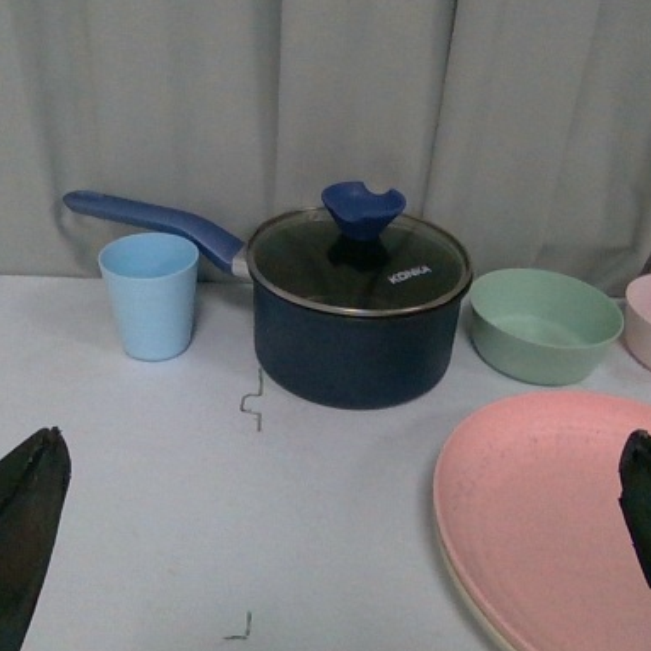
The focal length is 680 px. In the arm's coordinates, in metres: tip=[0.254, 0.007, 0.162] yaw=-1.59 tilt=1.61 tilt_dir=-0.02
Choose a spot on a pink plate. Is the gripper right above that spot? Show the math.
Pink plate: pixel (543, 561)
Going straight down, the gripper lands: below the picture
Gap right in the picture ≈ 0.154 m
Gap up in the picture ≈ 0.185 m
Picture right, in the arm's axes = (cos(yaw), sin(yaw)) = (cos(-1.59), sin(-1.59)) = (-0.019, -1.000)
Picture up, in the arm's axes = (-sin(yaw), cos(yaw)) = (1.000, -0.019)
Move = gap right × picture right + gap up × picture up = 0.154 × (-0.019, -1.000) + 0.185 × (1.000, -0.019) = (0.182, -0.158) m
New position = tip + move = (0.254, 0.007) + (0.182, -0.158) = (0.436, -0.151) m
Length of the move = √(0.182² + (-0.158)²) = 0.241 m
Lined up (within 0.02 m)? 0.241 ≥ 0.02, so no
